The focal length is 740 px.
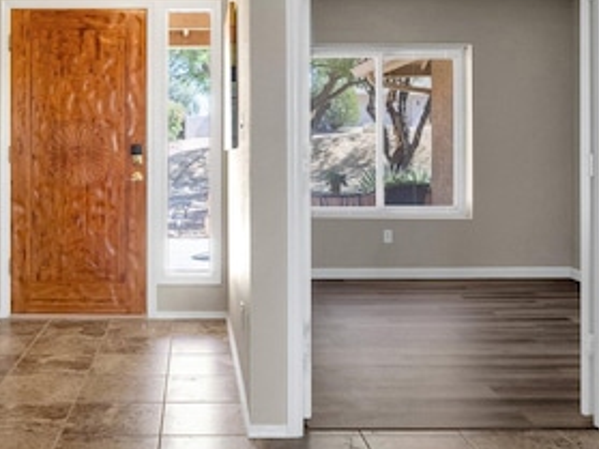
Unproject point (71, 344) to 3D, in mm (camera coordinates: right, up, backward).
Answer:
(-1331, -700, -4260)

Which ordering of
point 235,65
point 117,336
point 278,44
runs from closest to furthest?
point 278,44 → point 235,65 → point 117,336

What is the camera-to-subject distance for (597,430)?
333cm

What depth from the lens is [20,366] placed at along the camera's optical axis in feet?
12.6

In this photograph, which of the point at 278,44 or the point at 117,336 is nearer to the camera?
the point at 278,44

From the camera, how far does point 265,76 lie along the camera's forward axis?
2888mm

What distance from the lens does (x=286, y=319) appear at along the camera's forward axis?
9.87 feet

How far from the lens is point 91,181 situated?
4801mm

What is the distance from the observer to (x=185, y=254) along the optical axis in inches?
196

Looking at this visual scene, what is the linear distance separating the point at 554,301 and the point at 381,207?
5.15ft

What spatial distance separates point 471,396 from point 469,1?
395 centimetres

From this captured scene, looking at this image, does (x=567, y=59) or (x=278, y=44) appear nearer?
(x=278, y=44)

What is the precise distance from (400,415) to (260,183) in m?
1.21

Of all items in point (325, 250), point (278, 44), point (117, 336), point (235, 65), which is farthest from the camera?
point (325, 250)

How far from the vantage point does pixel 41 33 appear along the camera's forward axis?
183 inches

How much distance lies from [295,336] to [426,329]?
2.08 meters

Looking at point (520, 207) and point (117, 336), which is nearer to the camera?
point (117, 336)

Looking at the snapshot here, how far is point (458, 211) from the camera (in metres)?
6.72

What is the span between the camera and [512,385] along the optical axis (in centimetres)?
388

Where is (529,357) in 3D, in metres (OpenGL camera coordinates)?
(1.23, -0.71, -4.39)

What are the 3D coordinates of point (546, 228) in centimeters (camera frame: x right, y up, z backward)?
(207, -1, -676)

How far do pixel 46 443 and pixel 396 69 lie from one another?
15.5 ft

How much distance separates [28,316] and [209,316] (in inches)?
47.9
